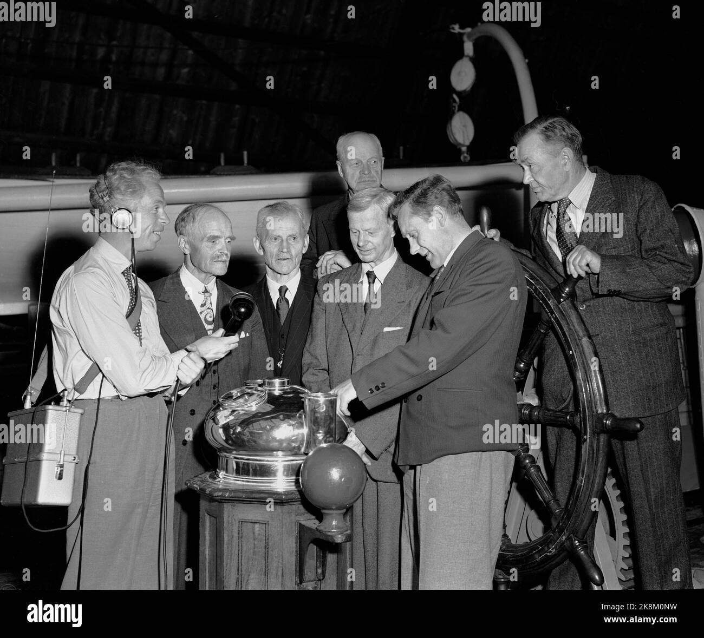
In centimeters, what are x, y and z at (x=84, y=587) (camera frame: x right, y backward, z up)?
(-69, -202, -69)

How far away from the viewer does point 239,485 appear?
1810mm

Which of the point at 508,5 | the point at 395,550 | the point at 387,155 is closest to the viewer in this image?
the point at 395,550

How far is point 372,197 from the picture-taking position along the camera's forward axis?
2.39 meters

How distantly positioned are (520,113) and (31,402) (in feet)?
24.7

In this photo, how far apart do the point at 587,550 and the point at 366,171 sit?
5.18 ft

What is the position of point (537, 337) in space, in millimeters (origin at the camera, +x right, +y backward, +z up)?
(553, -2336, -55)

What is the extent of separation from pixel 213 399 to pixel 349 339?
541 mm

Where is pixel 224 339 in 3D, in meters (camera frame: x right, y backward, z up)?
(-0.33, -2.05, -0.05)

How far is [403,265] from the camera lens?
2430mm

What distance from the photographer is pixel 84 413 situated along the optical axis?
6.77 feet

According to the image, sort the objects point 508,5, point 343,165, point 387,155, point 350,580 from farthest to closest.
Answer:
point 387,155 → point 508,5 → point 343,165 → point 350,580

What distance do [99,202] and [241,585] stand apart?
1086 mm

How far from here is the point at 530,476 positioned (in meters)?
2.27

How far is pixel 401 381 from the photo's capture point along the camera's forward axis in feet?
6.40

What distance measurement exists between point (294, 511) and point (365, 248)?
3.01 ft

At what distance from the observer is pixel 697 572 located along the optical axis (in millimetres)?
2861

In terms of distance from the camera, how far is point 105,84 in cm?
711

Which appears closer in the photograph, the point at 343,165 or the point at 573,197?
the point at 573,197

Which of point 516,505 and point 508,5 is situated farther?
point 508,5

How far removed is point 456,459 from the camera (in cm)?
195

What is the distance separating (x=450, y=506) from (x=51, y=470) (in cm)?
100
